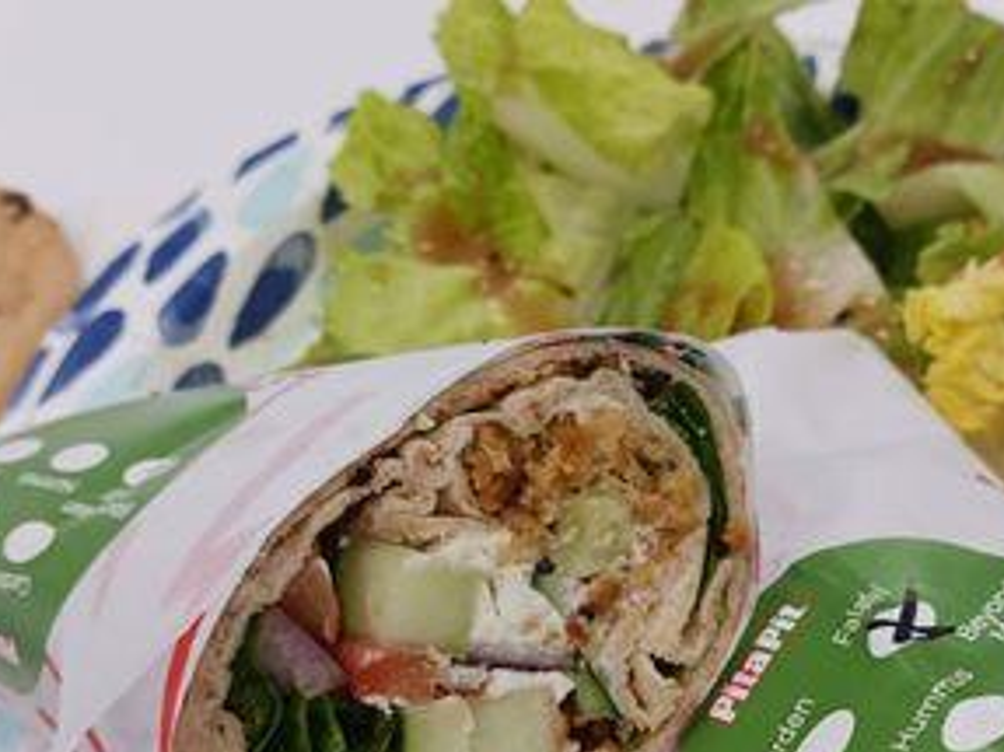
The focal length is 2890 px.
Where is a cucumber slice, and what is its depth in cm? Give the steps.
Pixel: (407, 596)
Endpoints: (337, 575), (470, 617)
Span in pixels = √((470 − 337)² + (617 − 575)²) = 139 px
Actual span ≈ 1.8 cm
Distance = focal length × actual span ÷ span in pixels = 2890 × 1.8 ÷ 139 = 37.4 cm
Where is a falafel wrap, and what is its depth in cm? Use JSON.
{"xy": [362, 606], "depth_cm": 36.8}
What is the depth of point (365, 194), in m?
0.486
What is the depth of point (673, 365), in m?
0.373
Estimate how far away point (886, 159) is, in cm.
48.3
